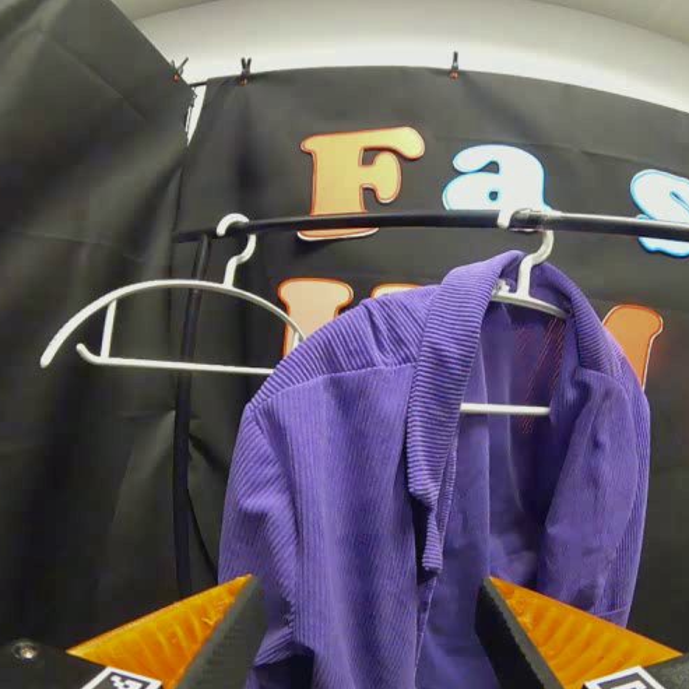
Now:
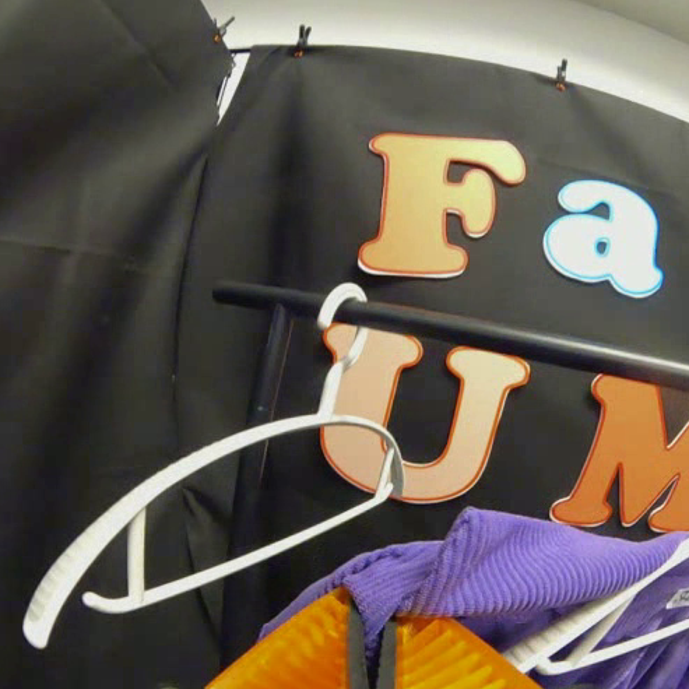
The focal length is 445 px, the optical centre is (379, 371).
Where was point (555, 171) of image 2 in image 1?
[450, 142]
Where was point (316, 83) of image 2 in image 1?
[258, 103]
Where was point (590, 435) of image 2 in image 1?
hidden
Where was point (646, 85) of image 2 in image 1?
[542, 60]
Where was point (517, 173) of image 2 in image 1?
[418, 150]
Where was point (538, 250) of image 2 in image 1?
[439, 206]
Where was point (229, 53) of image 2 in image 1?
[190, 87]
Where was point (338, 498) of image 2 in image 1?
hidden
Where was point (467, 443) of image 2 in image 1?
hidden
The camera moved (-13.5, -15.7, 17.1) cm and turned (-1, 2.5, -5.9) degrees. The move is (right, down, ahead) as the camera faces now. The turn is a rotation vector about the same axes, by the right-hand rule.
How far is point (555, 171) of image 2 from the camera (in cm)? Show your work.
Same point in image 1: (450, 142)
Lens distortion: too large to triangulate
Depth by eye ≈ 66.2 cm
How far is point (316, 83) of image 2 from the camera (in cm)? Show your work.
Same point in image 1: (258, 103)
Lens distortion: too large to triangulate
Depth by eye ≈ 68.2 cm
